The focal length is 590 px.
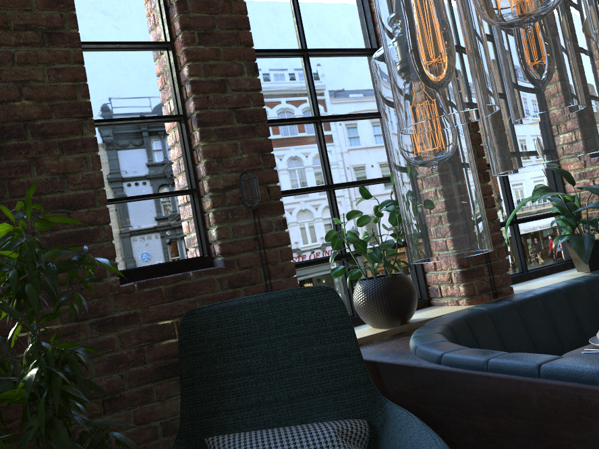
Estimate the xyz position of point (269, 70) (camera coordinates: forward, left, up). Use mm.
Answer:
(2849, 147, 741)

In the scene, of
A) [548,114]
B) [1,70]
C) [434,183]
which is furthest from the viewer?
[1,70]

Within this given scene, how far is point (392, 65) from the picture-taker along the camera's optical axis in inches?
20.1

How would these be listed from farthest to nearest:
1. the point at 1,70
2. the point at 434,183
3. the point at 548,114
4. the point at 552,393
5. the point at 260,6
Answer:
1. the point at 260,6
2. the point at 1,70
3. the point at 552,393
4. the point at 434,183
5. the point at 548,114

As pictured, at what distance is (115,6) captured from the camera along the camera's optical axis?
2326 millimetres

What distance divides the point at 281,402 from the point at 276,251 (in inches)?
25.2

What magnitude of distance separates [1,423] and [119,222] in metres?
0.85

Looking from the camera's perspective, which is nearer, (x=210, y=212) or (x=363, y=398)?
(x=363, y=398)

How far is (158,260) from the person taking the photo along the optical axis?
90.2 inches

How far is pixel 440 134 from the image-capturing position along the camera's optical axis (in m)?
0.58

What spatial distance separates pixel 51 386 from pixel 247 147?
1279mm

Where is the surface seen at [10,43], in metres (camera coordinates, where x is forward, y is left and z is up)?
(1.96, 1.00, 0.63)

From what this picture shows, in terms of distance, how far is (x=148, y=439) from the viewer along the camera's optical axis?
2043 mm

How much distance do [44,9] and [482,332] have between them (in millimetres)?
2189

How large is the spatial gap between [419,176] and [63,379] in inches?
47.3

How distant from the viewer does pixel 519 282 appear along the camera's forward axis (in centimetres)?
347

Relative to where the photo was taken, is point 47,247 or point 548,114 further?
point 47,247

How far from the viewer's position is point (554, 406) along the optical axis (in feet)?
5.24

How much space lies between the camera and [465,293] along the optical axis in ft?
9.63

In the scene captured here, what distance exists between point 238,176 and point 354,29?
1.27 metres

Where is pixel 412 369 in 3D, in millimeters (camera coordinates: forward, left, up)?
(2026, -370, -480)

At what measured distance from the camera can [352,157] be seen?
9.98 ft

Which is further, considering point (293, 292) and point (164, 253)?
point (164, 253)
